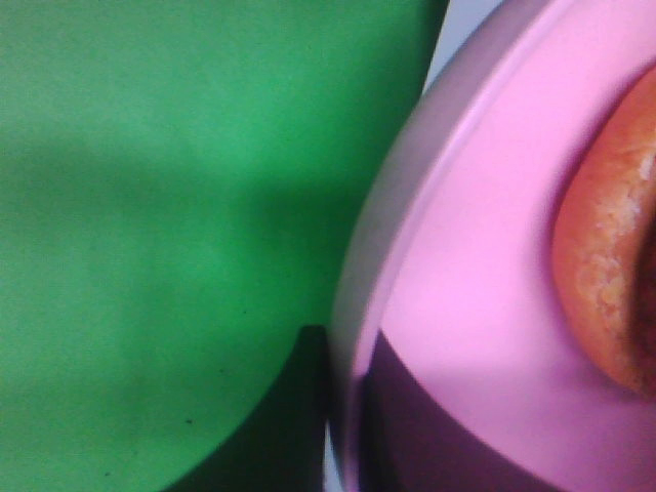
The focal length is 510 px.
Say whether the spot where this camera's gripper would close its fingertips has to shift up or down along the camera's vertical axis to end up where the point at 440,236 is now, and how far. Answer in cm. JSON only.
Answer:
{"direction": "up", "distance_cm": 2.9}

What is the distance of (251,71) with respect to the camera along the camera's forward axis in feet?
0.543

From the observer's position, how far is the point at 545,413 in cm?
15.0

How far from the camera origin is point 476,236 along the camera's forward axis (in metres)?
0.123

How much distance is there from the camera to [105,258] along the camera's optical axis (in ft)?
0.525

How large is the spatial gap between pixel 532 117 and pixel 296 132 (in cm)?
8.5

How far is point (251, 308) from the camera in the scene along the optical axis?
189 millimetres

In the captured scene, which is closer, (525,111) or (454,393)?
(525,111)

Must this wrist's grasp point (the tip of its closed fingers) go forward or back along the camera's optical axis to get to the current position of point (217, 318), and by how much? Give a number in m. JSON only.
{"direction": "forward", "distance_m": 0.063}

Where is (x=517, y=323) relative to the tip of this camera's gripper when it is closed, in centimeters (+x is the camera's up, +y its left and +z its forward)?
(0.5, -5.1, 1.8)

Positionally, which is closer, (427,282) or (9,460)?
(427,282)

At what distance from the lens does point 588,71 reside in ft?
0.382

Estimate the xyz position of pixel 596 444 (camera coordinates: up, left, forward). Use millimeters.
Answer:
(-66, -81, 158)

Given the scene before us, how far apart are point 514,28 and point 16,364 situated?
16.1cm

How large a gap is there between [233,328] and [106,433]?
5.4 cm

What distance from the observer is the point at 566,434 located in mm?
154

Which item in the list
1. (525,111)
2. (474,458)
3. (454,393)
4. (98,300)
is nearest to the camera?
(474,458)

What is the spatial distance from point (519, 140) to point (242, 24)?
0.305ft

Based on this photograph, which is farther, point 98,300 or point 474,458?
point 98,300

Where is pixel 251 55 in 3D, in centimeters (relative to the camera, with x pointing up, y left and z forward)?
(5.5, 2.5, 16.4)

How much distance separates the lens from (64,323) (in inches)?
6.27

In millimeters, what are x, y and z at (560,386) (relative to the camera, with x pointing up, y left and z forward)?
(-47, -67, 150)

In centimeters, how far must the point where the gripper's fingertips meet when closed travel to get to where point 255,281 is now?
7.2

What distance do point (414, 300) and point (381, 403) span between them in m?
0.042

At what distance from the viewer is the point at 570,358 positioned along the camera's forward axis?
5.88 inches

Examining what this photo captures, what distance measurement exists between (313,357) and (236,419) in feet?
0.403

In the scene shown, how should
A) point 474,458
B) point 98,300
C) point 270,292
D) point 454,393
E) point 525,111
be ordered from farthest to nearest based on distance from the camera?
point 270,292 → point 98,300 → point 454,393 → point 525,111 → point 474,458
